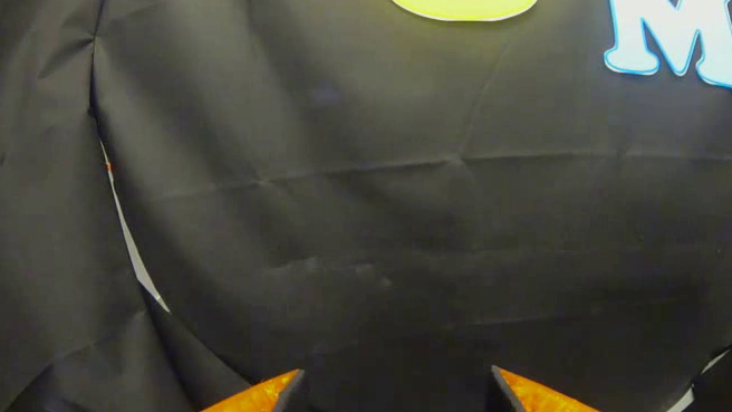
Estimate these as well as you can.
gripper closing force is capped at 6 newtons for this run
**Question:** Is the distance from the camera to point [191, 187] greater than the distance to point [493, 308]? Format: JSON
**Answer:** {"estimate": false}

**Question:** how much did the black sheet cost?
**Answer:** can't tell from a photo

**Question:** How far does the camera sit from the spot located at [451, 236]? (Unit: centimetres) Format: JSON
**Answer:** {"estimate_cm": 58.3}

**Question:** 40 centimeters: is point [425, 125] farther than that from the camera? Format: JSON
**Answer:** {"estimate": true}

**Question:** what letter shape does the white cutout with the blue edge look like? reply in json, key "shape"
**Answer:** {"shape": "M"}

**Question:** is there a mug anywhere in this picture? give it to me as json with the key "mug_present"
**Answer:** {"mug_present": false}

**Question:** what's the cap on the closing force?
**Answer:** the closing force is capped at 6 newtons.

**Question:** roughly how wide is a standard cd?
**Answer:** about 12 cm across

